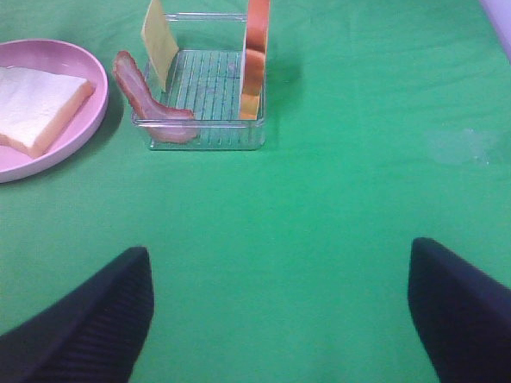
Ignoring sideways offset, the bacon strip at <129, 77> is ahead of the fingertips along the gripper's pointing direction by 32 centimeters.
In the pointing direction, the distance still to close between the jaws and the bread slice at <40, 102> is 36 centimeters.
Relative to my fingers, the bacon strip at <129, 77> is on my left.
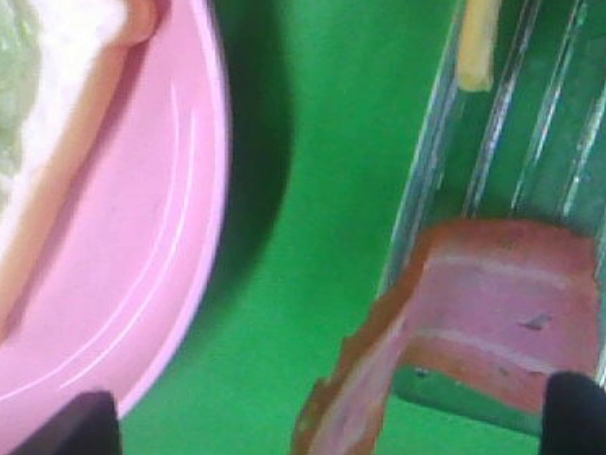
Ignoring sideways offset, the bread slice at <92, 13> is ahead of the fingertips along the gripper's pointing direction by 9 centimeters.
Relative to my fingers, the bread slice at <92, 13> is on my left.
